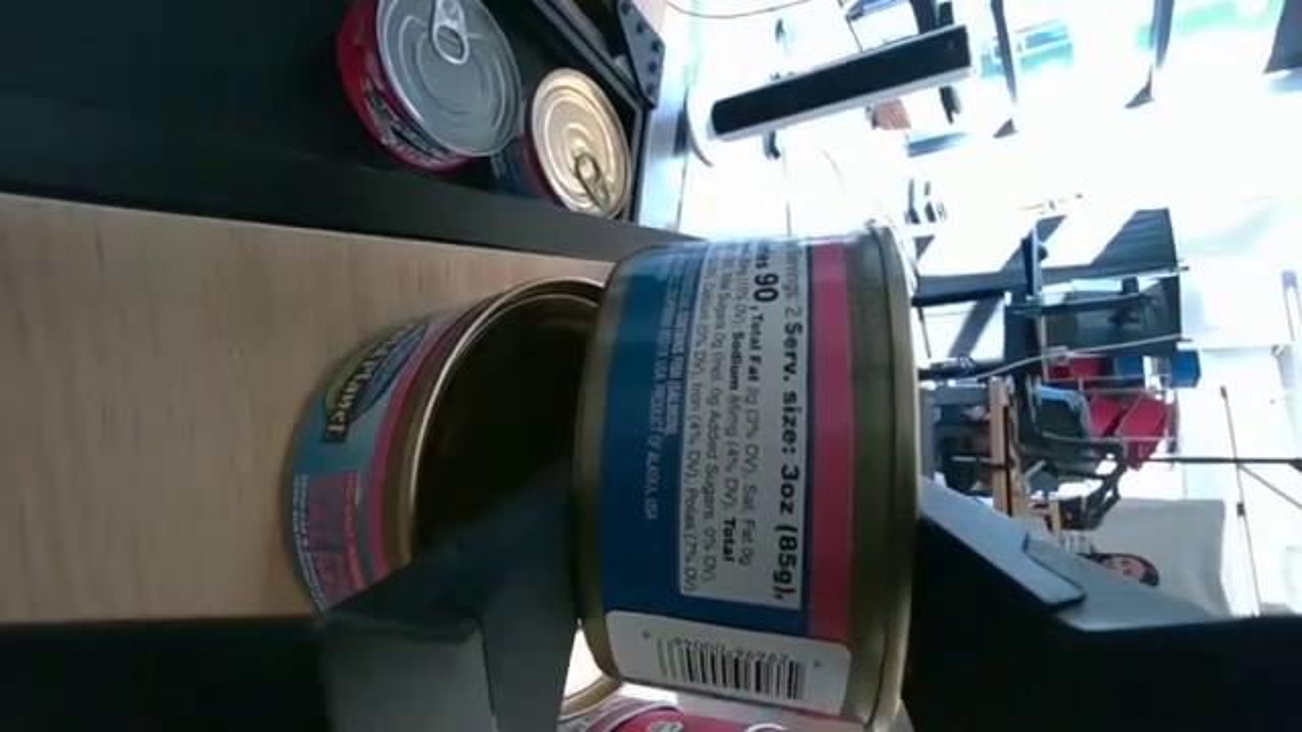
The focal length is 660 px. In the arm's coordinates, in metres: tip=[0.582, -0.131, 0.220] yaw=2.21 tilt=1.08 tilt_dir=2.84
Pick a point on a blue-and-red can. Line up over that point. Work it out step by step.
Blue-and-red can: pixel (743, 425)
Where the gripper would land: (430, 480)
Offset right in the picture ≈ -0.024 m (measured in the arm's xy plane; from this camera angle, the point appears right of the landing spot)
Offset up in the picture ≈ 0.006 m
Picture right, in the arm's axes = (cos(yaw), sin(yaw)) = (cos(2.21), sin(2.21)) = (-0.597, 0.803)
Picture up, in the arm's axes = (-sin(yaw), cos(yaw)) = (-0.803, -0.597)
Move = offset right * picture right + offset up * picture up = -0.024 * (-0.597, 0.803) + 0.006 * (-0.803, -0.597) = (0.010, -0.023) m
New position = tip + move = (0.582, -0.131) + (0.010, -0.023) = (0.592, -0.154) m
Length of the move = sqrt(0.010^2 + (-0.023)^2) = 0.025 m
Lined up already (within 0.02 m)? 0.025 >= 0.02, so no
